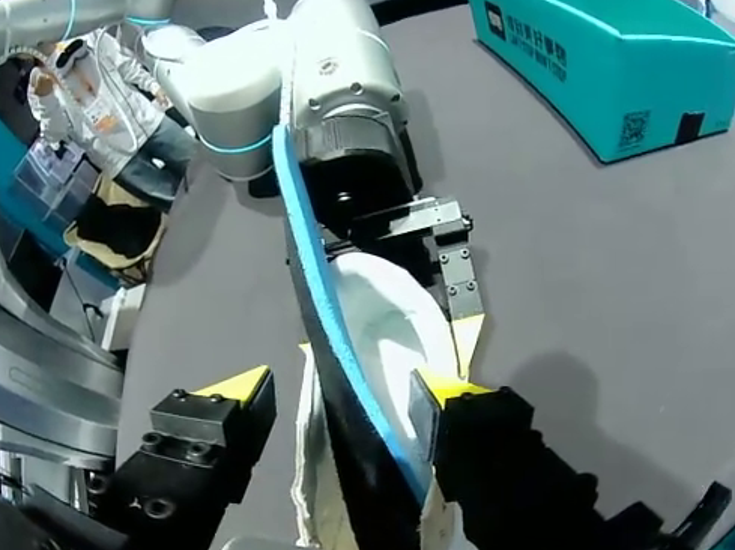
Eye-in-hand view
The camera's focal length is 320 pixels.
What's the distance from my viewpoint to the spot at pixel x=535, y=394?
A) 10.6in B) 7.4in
B

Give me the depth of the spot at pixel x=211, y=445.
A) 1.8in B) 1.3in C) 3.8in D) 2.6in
D

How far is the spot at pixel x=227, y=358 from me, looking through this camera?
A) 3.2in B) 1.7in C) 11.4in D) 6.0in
C

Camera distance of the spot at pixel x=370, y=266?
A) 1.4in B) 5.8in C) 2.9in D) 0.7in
B

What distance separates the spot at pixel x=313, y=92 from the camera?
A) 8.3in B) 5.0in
A

